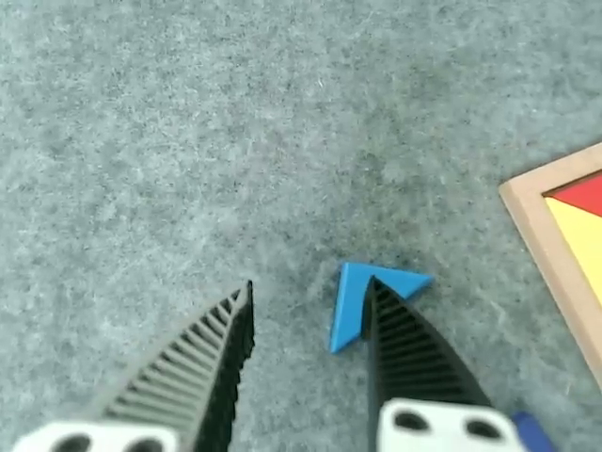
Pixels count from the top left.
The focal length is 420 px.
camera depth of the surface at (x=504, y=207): 17.3 centimetres
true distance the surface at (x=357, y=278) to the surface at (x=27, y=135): 15.6 centimetres
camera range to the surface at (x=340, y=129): 18.2 centimetres
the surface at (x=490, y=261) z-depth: 16.9 centimetres
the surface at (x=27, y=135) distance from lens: 18.8 centimetres
